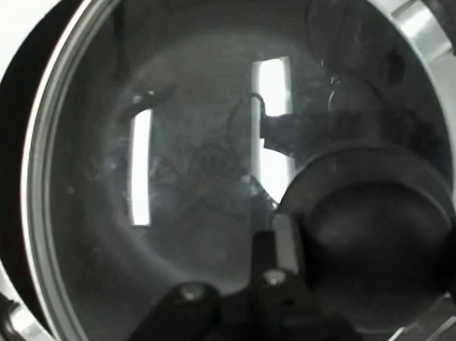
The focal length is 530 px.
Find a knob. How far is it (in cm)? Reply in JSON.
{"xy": [376, 217], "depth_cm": 15.1}
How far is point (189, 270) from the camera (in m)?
0.23
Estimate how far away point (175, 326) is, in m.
0.11
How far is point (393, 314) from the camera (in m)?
0.15
